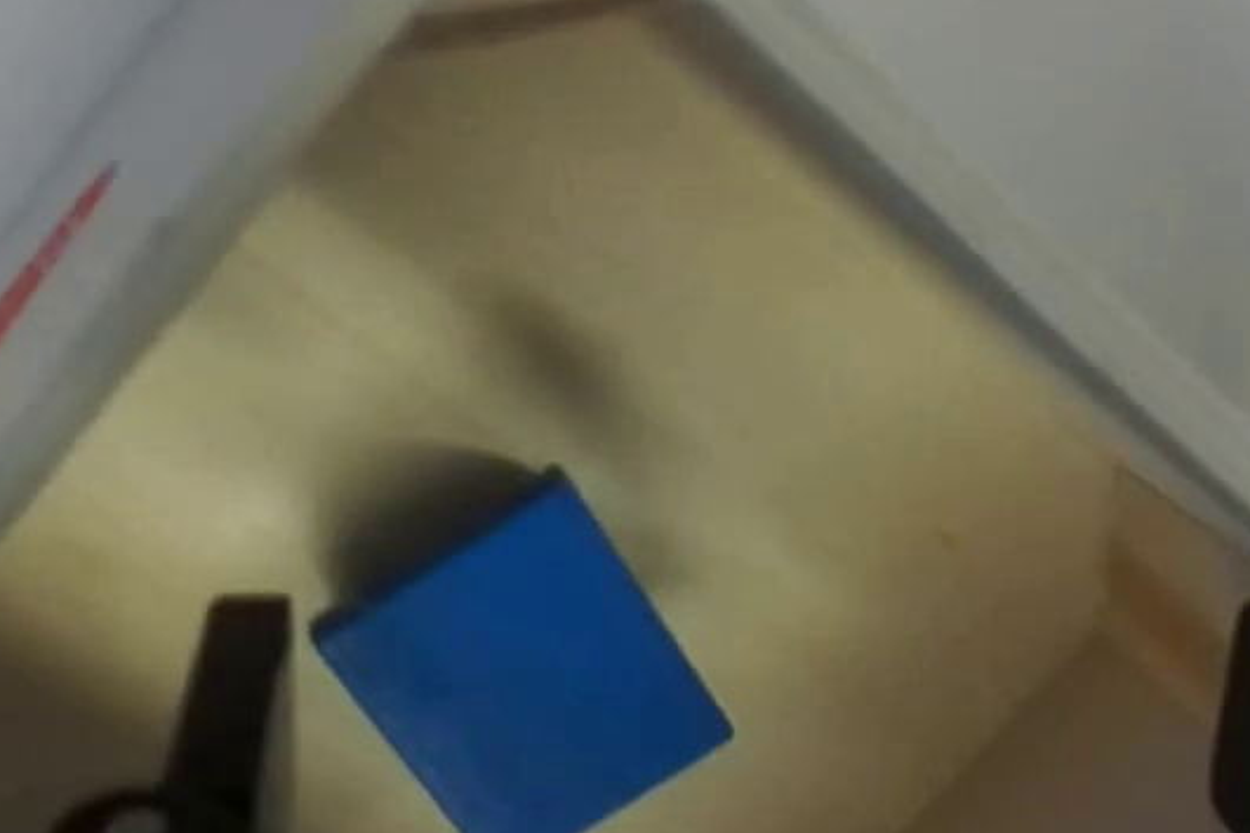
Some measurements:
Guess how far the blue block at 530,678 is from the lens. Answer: 17.8 centimeters
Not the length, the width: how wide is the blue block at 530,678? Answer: 3.0 centimeters
